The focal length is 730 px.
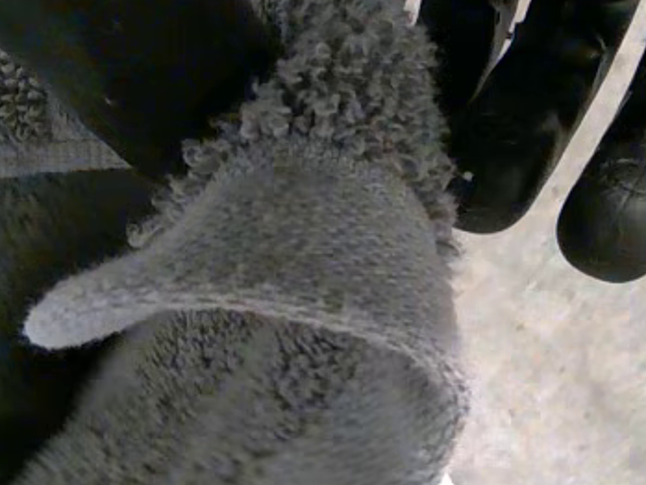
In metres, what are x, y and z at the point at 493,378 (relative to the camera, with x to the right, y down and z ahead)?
(0.157, 0.125, 0.655)

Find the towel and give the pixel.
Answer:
[284, 311]

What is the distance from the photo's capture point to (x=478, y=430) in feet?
2.16

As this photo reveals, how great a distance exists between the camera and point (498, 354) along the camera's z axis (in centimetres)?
65.4

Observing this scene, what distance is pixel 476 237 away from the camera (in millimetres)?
674

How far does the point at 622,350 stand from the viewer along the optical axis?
610 millimetres

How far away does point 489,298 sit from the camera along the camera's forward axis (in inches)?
25.98

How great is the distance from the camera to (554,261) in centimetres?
63.7

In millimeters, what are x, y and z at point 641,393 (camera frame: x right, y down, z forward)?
(275, 130, 602)

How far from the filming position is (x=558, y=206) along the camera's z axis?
0.64 m

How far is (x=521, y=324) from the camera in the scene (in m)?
0.65
